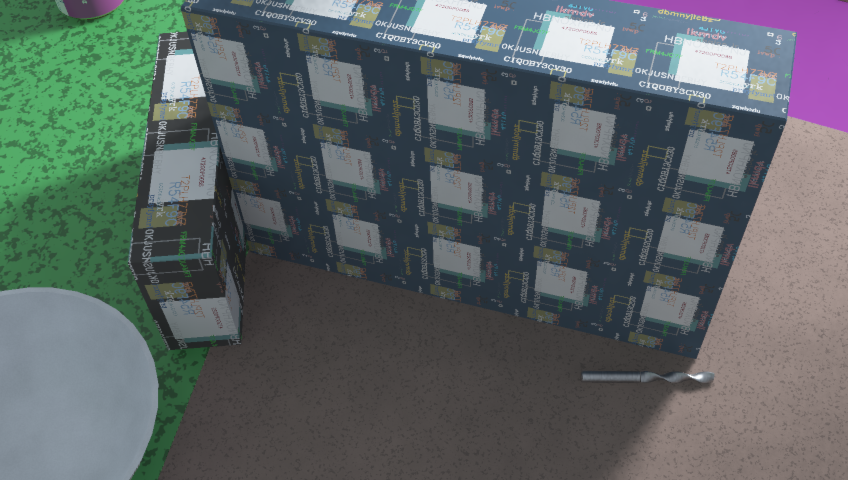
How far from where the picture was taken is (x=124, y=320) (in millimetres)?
516

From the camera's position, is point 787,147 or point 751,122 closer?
point 751,122

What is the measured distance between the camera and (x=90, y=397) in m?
0.533

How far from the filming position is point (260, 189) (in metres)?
0.540

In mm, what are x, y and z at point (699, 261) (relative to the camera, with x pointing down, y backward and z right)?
(11, -476, 135)

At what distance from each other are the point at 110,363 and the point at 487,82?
0.860 ft

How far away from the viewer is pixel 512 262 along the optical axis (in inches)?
20.58

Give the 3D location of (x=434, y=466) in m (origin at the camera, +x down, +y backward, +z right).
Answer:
(0.118, -0.508, 0.005)

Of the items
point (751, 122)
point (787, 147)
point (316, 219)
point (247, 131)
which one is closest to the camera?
point (751, 122)

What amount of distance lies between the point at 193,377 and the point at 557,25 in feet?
0.916

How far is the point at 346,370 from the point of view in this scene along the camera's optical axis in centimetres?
54.5

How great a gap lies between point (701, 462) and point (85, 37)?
20.62 inches

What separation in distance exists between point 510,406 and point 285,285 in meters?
0.154

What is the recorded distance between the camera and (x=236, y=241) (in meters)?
0.565

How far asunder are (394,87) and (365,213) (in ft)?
0.334

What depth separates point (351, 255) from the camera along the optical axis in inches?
22.23

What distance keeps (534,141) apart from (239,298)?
0.690 feet

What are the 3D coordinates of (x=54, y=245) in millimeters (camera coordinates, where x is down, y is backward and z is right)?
(3, -604, -230)

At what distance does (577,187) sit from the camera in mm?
460

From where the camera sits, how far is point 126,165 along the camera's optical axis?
643 mm

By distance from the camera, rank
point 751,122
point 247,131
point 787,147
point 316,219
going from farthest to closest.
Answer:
point 787,147 → point 316,219 → point 247,131 → point 751,122

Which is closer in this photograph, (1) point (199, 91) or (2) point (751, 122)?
(2) point (751, 122)
